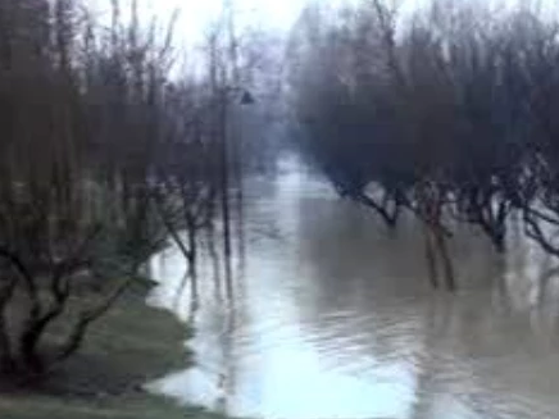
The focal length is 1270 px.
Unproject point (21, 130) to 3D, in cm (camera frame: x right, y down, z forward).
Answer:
(-221, -68, 1147)

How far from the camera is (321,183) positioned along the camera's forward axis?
6628 cm

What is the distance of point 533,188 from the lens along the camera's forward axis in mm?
24745

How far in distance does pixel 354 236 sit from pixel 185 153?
11477 mm

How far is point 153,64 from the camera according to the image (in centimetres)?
1632

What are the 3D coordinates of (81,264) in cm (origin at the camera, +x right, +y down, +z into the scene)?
(-182, 52, 1211)

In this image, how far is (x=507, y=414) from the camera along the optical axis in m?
10.9

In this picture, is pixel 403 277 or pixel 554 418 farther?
pixel 403 277

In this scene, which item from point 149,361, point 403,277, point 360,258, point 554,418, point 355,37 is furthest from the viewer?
point 355,37

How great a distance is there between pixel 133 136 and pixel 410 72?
35.4 ft

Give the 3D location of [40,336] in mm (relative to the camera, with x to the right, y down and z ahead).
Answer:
(-2256, 1218, 12452)

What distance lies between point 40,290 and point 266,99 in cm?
5104

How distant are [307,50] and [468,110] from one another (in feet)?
99.7

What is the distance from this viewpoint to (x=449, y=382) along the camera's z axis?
1262cm

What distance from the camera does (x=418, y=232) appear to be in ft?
113

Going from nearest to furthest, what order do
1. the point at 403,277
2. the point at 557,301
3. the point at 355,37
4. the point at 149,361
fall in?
the point at 149,361 → the point at 557,301 → the point at 403,277 → the point at 355,37

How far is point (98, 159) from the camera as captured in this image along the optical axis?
1291 cm

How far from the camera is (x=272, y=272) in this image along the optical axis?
83.0 feet

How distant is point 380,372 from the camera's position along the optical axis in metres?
13.3

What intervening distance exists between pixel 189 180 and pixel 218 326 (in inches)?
303

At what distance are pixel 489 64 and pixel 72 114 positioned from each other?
51.7 ft

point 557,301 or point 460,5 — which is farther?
point 460,5
